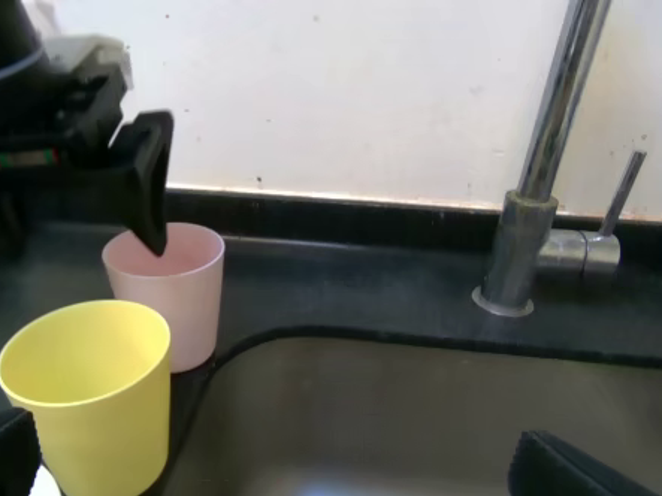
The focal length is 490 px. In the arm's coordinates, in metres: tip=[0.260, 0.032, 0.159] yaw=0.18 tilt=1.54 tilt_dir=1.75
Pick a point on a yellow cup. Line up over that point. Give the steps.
Yellow cup: pixel (82, 363)
Going straight down, the gripper lands: below the picture
Gap right in the picture ~ -0.108 m
Gap up in the picture ~ 0.132 m
Picture right, in the arm's axes = (cos(yaw), sin(yaw)) = (cos(0.18), sin(0.18)) = (0.984, 0.179)
Picture up, in the arm's axes = (-sin(yaw), cos(yaw)) = (-0.179, 0.984)
Move = gap right * picture right + gap up * picture up = -0.108 * (0.984, 0.179) + 0.132 * (-0.179, 0.984) = (-0.130, 0.111) m
Goal = tip + move = (0.260, 0.032) + (-0.130, 0.111) = (0.130, 0.143) m
Length of the move = sqrt((-0.130)**2 + 0.111**2) = 0.171 m
Lined up before the move (within 0.02 m)? 0.171 >= 0.02, so no
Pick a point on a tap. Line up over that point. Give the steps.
Tap: pixel (534, 247)
Going straight down, the gripper lands: below the picture
Gap right in the picture ~ 0.188 m
Gap up in the picture ~ 0.265 m
Picture right, in the arm's axes = (cos(yaw), sin(yaw)) = (cos(0.18), sin(0.18)) = (0.984, 0.179)
Picture up, in the arm's axes = (-sin(yaw), cos(yaw)) = (-0.179, 0.984)
Move = gap right * picture right + gap up * picture up = 0.188 * (0.984, 0.179) + 0.265 * (-0.179, 0.984) = (0.138, 0.294) m
Goal = tip + move = (0.260, 0.032) + (0.138, 0.294) = (0.398, 0.326) m
Length of the move = sqrt(0.138**2 + 0.294**2) = 0.325 m
Lined up before the move (within 0.02 m)? 0.325 >= 0.02, so no
